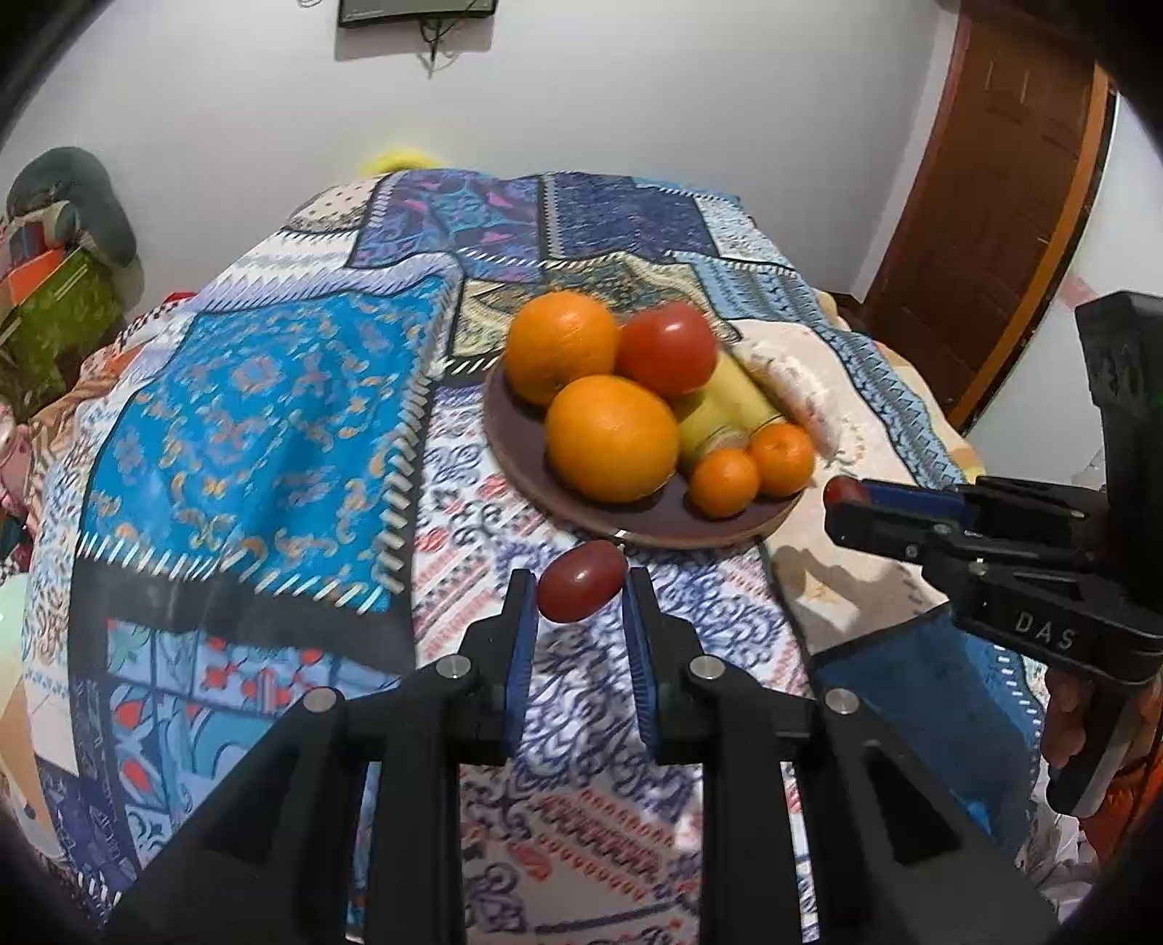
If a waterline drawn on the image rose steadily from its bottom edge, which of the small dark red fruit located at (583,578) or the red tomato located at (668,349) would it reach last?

the red tomato

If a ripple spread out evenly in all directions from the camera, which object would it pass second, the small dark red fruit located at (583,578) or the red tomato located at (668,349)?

the red tomato

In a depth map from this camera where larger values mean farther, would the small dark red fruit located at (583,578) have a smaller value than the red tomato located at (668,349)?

yes

